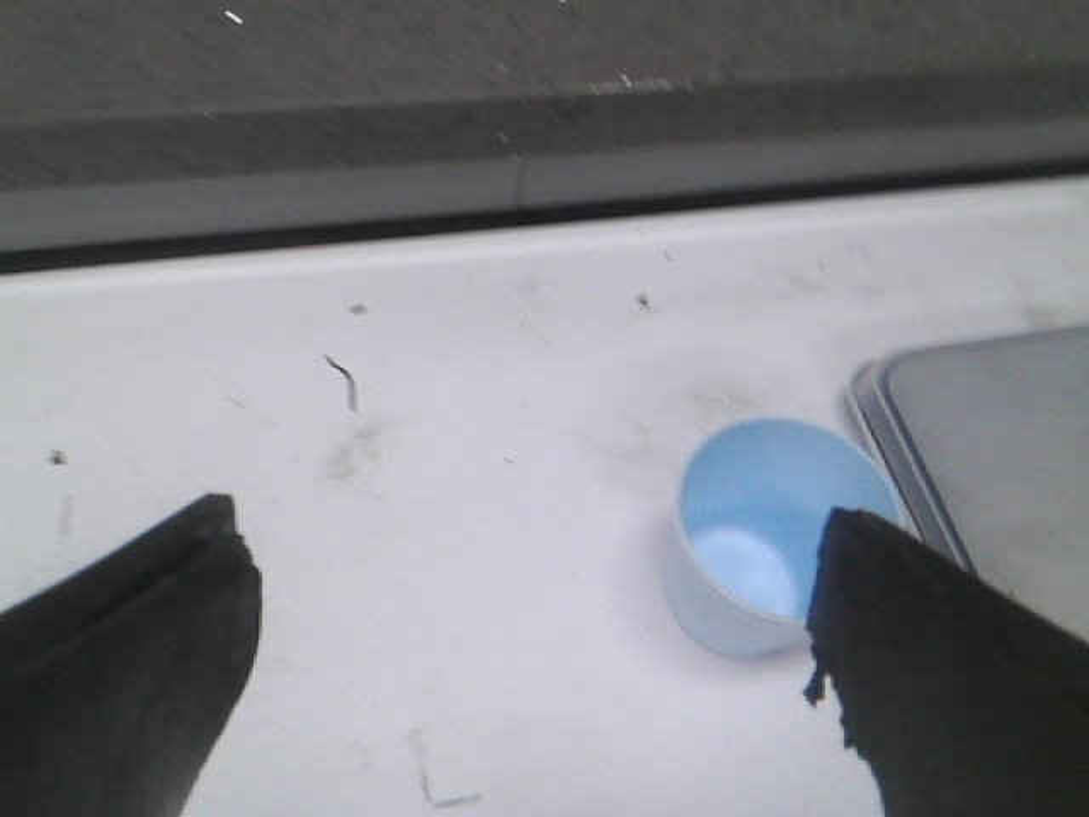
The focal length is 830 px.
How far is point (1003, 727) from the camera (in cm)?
7.1
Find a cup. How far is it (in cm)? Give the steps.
Location: (761, 485)
Edge pixels: (684, 629), (840, 435)
Size in the image = sqrt((840 - 684)**2 + (629 - 435)**2) = 249 px
Physical size ~ 9.9 cm
Depth = focal length * physical size / size in the image = 830 * 9.9 / 249 = 33.0 cm
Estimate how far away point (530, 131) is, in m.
0.402
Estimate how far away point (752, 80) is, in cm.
39.7
